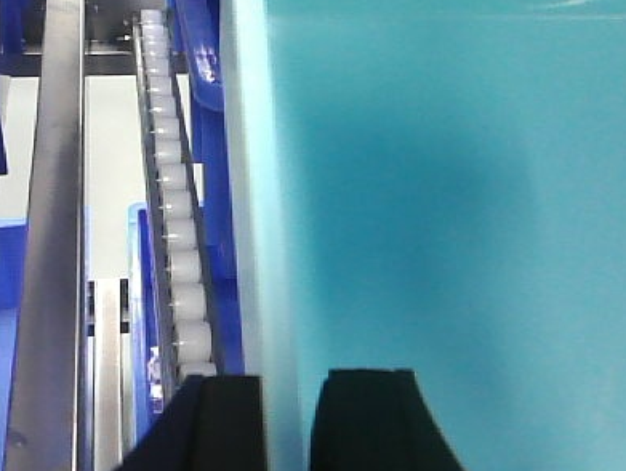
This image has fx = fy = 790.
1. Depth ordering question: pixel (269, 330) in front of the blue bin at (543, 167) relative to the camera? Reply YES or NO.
YES
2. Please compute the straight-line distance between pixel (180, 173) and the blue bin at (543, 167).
Taking depth into account, pixel (180, 173) and the blue bin at (543, 167) are 46.9 cm apart.
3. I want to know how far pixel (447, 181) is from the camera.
The depth of pixel (447, 181) is 22.0 cm.
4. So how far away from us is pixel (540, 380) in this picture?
Pixel (540, 380) has a depth from the camera of 21.2 cm.
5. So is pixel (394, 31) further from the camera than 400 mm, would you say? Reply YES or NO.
NO
